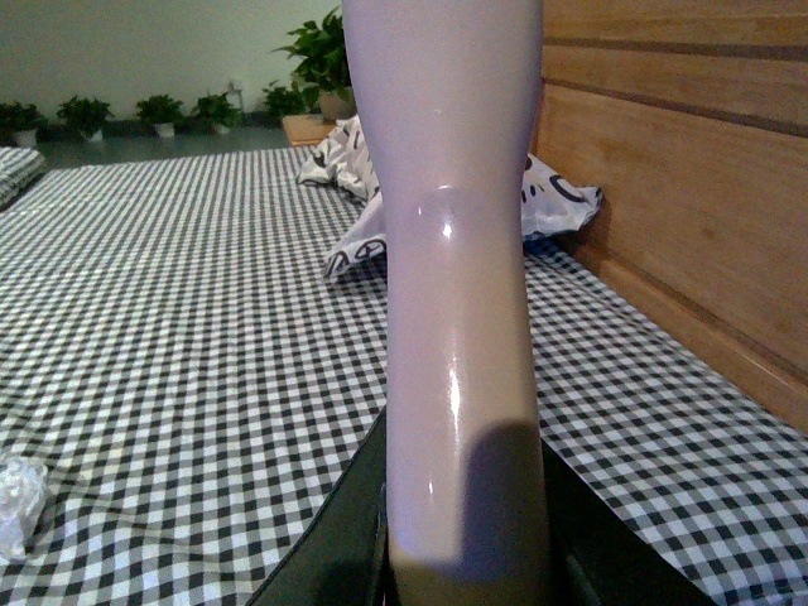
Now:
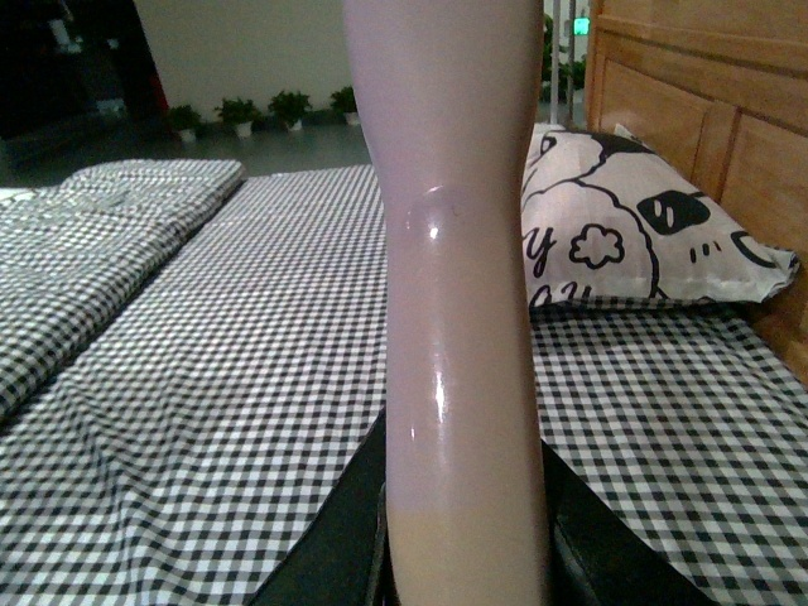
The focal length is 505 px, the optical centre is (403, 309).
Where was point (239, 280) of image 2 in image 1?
[58, 263]
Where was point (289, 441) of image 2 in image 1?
[156, 399]
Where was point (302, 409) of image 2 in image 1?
[165, 369]
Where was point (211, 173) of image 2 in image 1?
[1, 159]
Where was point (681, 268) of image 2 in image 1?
hidden
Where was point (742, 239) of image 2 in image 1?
[558, 181]
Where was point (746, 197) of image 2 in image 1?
[555, 151]
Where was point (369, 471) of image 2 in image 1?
on the gripper
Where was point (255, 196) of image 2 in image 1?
[63, 185]
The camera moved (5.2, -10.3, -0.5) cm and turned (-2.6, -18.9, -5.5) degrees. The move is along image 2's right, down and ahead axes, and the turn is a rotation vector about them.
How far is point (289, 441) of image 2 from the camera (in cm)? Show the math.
In image 1: (156, 399)
Lens distortion: small
With the camera's turn undone = (156, 399) rotated by (2.6, 18.9, 5.5) degrees = (335, 354)
Parallax in y = 354 − 441 = -87 px
Pixels from centre = 354 − 309 = 45 px
Depth = (focal length × move down − pixels from centre × move ahead) / parallax = (505 × (-10.3) − 45 × (-0.5)) / (-87) = (-5201.5 − (-22.5)) / (-87) = -5179 / (-87) = 59.5 cm
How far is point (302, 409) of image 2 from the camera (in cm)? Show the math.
In image 1: (165, 369)
Lens distortion: small
With the camera's turn undone = (165, 369) rotated by (2.6, 18.9, 5.5) degrees = (344, 328)
Parallax in y = 328 − 409 = -81 px
Pixels from centre = 328 − 309 = 19 px
Depth = (focal length × move down − pixels from centre × move ahead) / parallax = (505 × (-10.3) − 19 × (-0.5)) / (-81) = (-5201.5 − (-9.5)) / (-81) = -5192 / (-81) = 64.1 cm
